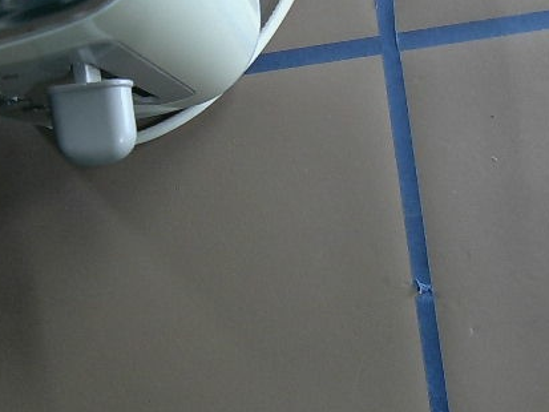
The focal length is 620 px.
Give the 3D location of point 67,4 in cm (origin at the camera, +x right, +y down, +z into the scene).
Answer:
(-5.4, -5.2, 16.6)

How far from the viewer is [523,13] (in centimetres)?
32.1

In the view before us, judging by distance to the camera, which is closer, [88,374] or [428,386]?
[428,386]

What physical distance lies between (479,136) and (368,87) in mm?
65

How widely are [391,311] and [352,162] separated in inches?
3.29

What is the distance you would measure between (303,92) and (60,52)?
16.7 cm

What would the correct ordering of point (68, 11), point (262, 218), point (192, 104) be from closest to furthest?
point (68, 11) → point (192, 104) → point (262, 218)

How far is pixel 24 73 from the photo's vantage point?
0.668ft

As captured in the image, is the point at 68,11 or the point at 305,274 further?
the point at 305,274

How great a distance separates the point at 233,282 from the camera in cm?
34.2

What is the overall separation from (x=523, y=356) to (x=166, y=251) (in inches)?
7.97

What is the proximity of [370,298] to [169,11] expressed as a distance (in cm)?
19.4

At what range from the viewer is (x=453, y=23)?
326 millimetres

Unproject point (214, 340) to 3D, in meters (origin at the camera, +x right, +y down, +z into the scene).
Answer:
(-0.033, 0.075, 0.344)

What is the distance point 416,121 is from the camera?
1.079ft

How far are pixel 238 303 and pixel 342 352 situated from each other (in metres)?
0.063

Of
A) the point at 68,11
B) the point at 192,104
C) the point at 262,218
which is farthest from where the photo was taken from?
the point at 262,218

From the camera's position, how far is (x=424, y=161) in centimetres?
32.9

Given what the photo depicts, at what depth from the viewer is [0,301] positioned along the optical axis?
0.357 meters

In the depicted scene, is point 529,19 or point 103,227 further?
point 103,227

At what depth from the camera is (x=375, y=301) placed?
0.333m

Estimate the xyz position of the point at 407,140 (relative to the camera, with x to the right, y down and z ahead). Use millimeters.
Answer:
(72, -36, 330)

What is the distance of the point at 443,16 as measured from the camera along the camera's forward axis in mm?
326
